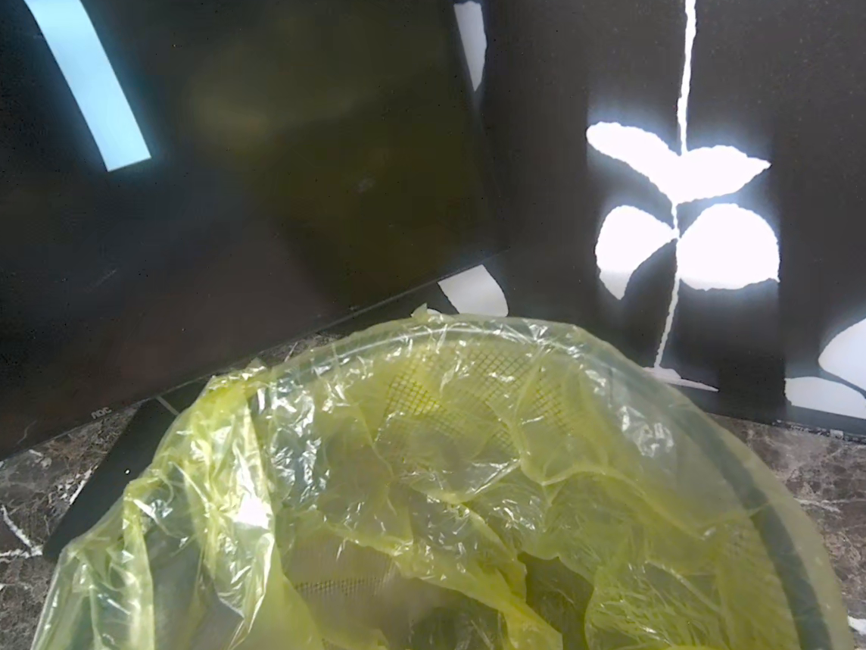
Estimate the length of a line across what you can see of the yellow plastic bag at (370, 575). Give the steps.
Actual size ≈ 24.4 cm
Opposite edges: (56, 575), (833, 575)
Apparent size = 833 - 56 = 777 px
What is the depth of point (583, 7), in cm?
30.6
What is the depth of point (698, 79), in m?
0.312
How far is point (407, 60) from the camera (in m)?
0.248
